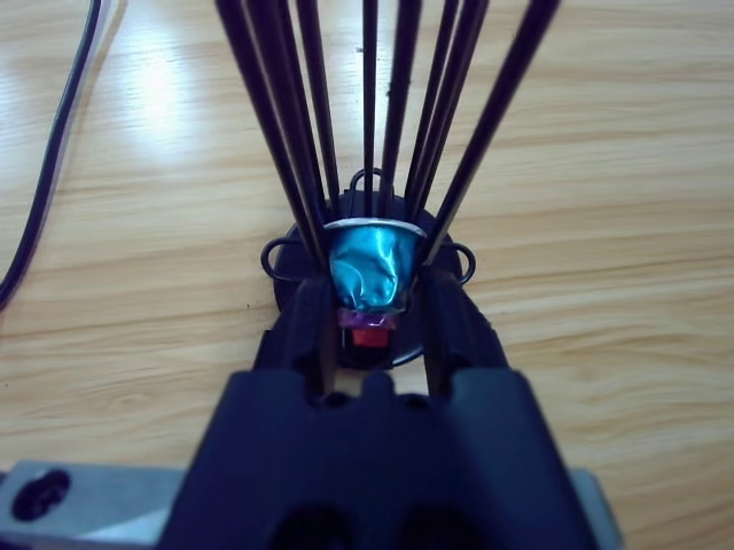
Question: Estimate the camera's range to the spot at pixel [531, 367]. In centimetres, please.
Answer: roughly 19.5 centimetres

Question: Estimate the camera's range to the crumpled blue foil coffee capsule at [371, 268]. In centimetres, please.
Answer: roughly 10.1 centimetres

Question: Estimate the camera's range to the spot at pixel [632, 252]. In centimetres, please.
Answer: roughly 21.8 centimetres

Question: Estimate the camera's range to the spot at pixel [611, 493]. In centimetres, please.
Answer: roughly 17.8 centimetres

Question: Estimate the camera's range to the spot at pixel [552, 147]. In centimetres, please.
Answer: roughly 23.9 centimetres

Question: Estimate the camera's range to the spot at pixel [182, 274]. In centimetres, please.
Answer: roughly 20.2 centimetres

